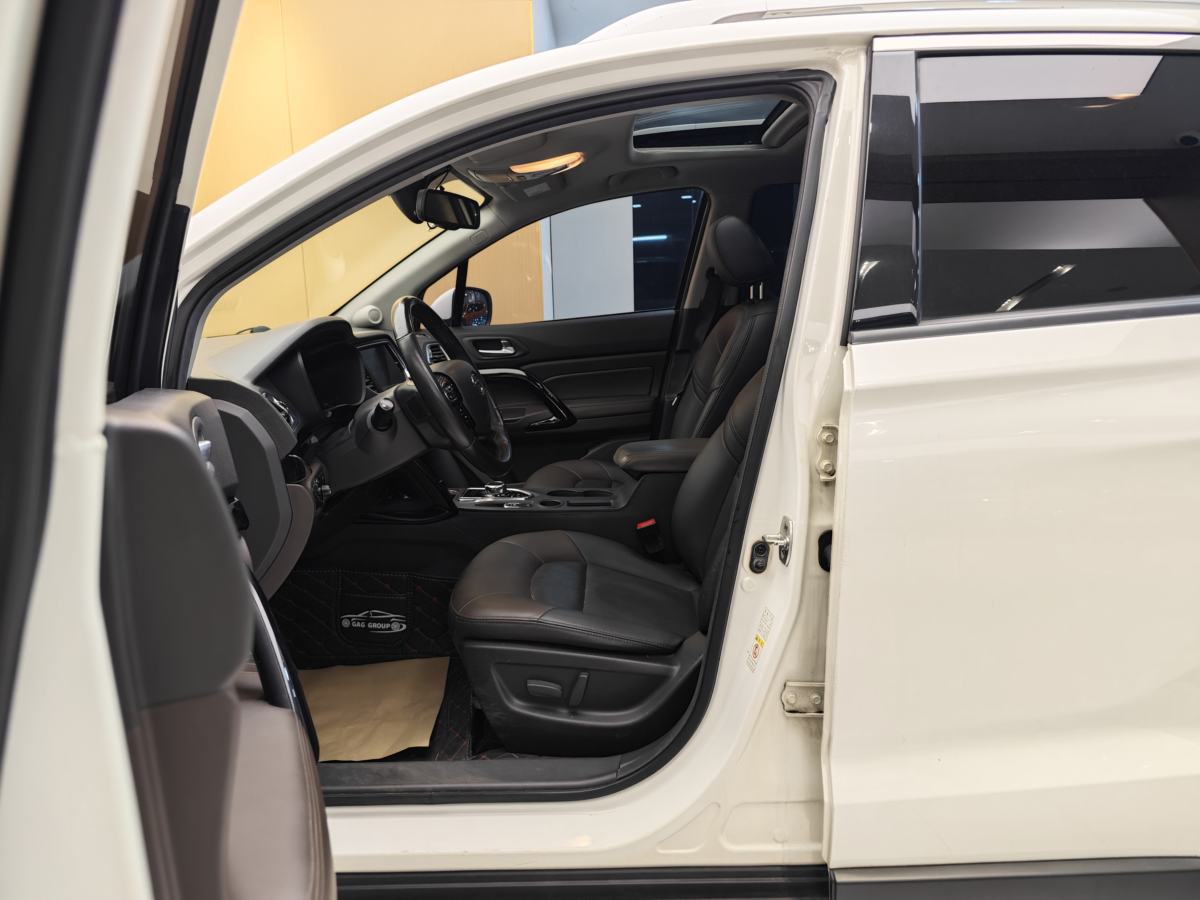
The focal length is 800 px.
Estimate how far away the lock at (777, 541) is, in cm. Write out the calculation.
Edge pixels: (761, 535), (787, 564)
Physical size ≈ 5.4 cm
Size in the image = √((787 − 761)² + (564 − 535)²) = 39 px
Depth = focal length × physical size ÷ size in the image = 800 × 5.4 ÷ 39 = 110.8 cm
